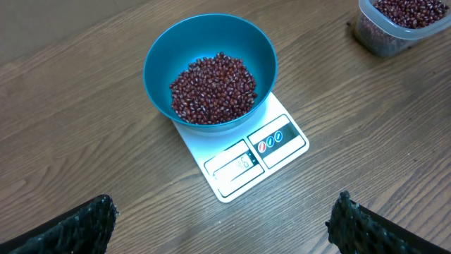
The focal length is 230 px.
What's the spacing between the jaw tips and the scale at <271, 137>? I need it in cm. The gap is 24.5 centimetres.
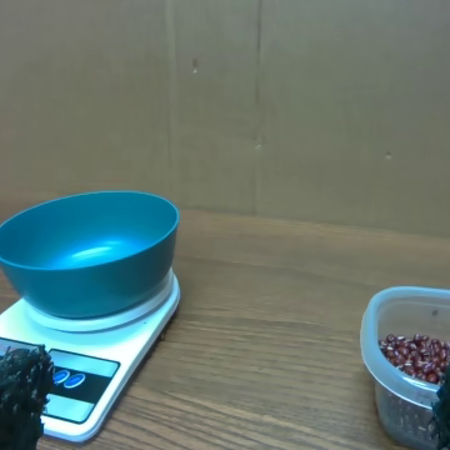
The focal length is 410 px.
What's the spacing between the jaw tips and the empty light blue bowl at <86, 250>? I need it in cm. The gap is 39.6 centimetres.
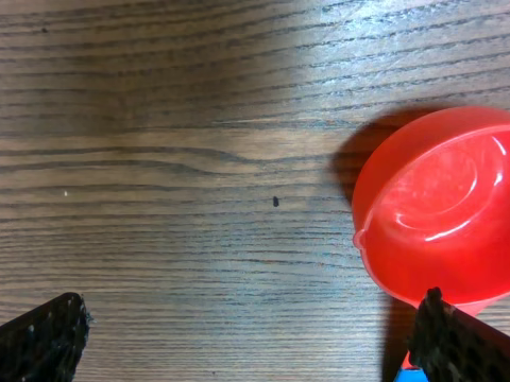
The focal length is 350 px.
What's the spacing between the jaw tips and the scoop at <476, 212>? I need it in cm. The gap is 8.9 centimetres.
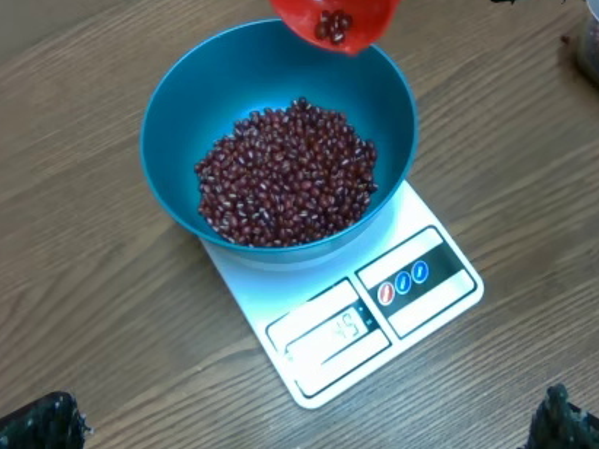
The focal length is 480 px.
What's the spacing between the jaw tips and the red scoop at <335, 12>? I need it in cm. The gap is 19.9 centimetres.
